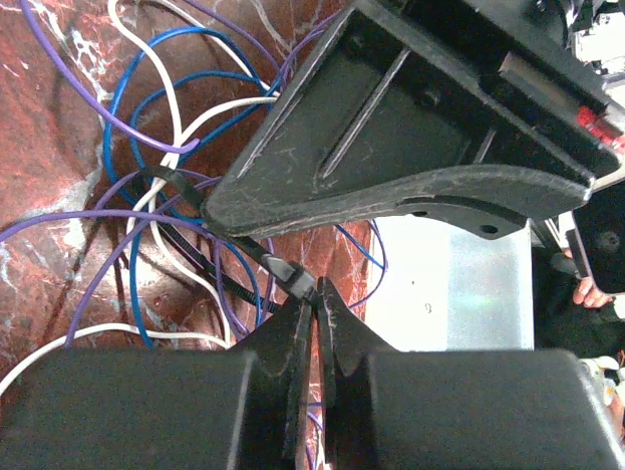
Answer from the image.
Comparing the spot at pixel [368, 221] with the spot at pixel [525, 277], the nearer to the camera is the spot at pixel [368, 221].
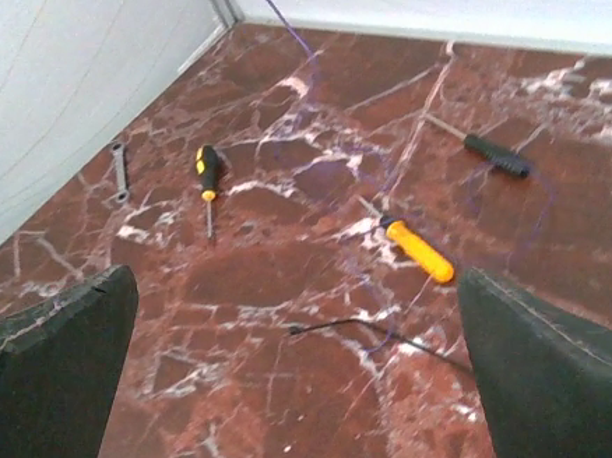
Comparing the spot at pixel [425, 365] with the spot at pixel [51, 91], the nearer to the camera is the spot at pixel [425, 365].
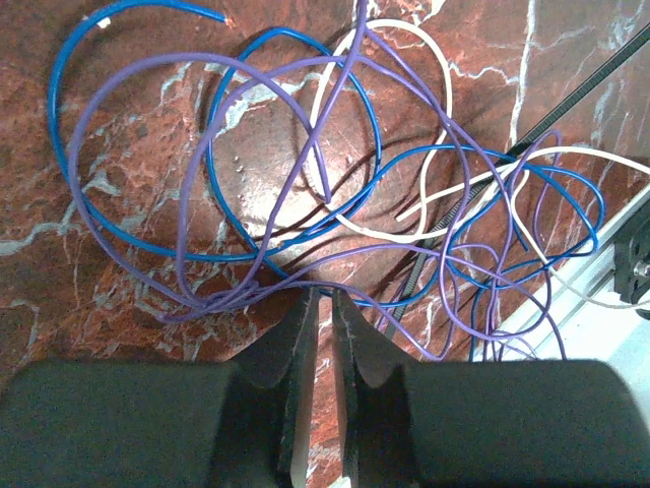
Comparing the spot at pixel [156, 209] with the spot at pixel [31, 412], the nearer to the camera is the spot at pixel [31, 412].
